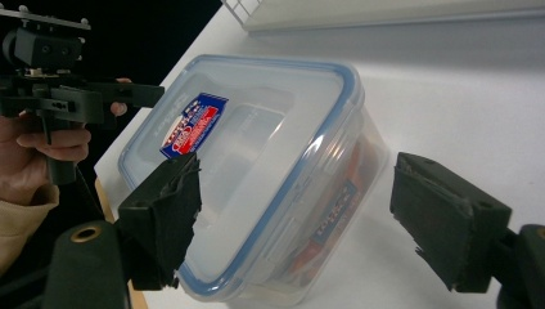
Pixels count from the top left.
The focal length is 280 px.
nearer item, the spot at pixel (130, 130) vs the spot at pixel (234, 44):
spot at pixel (234, 44)
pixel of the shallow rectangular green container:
Not in frame
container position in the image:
(257, 148)
